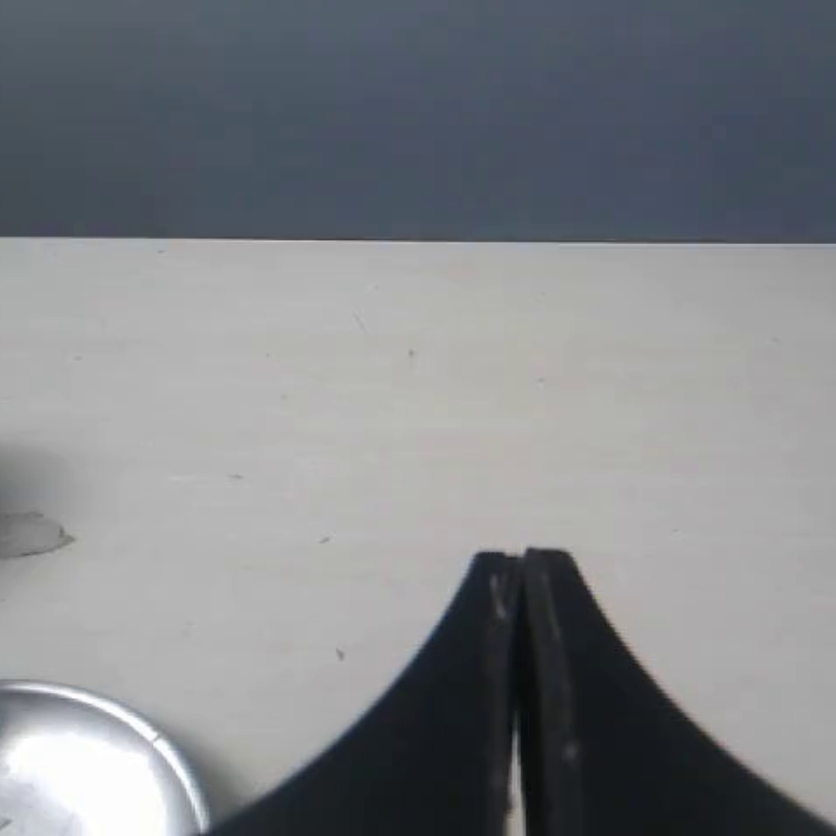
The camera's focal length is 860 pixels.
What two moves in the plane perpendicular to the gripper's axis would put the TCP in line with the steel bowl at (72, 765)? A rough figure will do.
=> 15 centimeters to the left, 15 centimeters down
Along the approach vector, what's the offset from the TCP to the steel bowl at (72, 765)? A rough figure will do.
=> 13 centimeters
